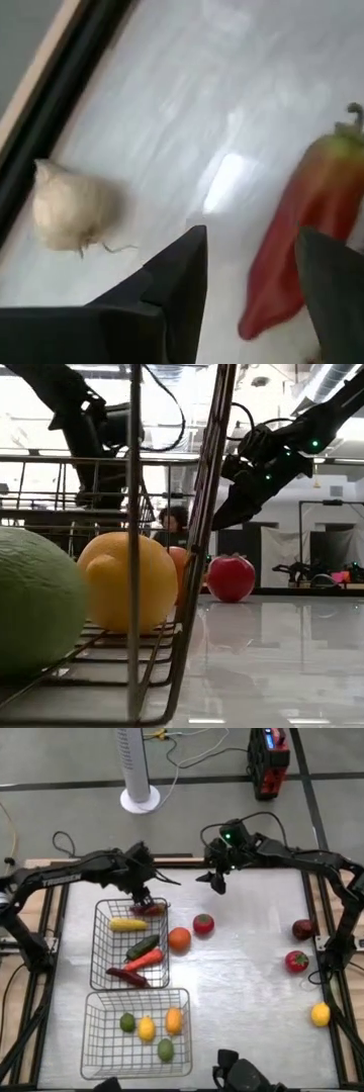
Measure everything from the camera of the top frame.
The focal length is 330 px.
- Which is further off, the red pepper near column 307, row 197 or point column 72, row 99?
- point column 72, row 99
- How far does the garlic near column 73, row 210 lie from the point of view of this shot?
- 182 mm
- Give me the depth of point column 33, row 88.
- 217 mm
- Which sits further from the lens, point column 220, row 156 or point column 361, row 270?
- point column 220, row 156
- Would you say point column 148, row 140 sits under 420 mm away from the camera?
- yes
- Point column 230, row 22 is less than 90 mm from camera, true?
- no
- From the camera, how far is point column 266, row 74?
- 203 mm
